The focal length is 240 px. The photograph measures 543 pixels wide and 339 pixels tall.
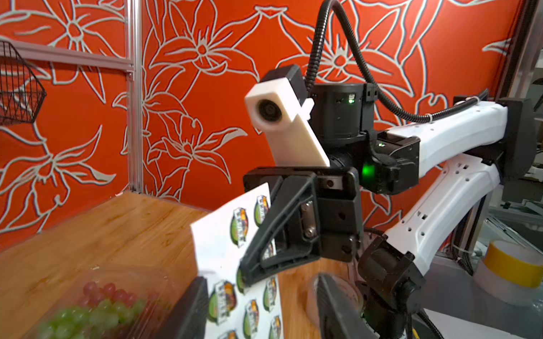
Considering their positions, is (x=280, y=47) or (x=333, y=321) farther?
(x=280, y=47)

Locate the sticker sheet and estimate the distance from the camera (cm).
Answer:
[219, 251], 13.8 cm

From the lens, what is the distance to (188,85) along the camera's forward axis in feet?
2.449

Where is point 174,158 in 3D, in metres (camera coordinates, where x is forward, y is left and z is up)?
(0.829, 0.343, 0.038)

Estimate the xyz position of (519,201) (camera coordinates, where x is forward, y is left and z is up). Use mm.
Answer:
(1081, -1037, -121)

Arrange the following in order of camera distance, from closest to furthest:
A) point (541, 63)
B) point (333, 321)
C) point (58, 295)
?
1. point (333, 321)
2. point (58, 295)
3. point (541, 63)

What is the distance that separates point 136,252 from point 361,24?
0.755 metres

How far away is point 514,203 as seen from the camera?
1092 millimetres

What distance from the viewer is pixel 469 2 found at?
55.7 cm

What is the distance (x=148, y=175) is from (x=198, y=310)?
2.945 feet

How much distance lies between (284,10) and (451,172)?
1.763 feet

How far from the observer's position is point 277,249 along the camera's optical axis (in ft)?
0.667

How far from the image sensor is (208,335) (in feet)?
0.424

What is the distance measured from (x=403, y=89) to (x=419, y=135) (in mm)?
385

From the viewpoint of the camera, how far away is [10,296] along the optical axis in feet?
1.327

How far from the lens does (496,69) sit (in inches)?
23.02

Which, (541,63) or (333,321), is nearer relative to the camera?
(333,321)

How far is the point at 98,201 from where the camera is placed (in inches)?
29.05
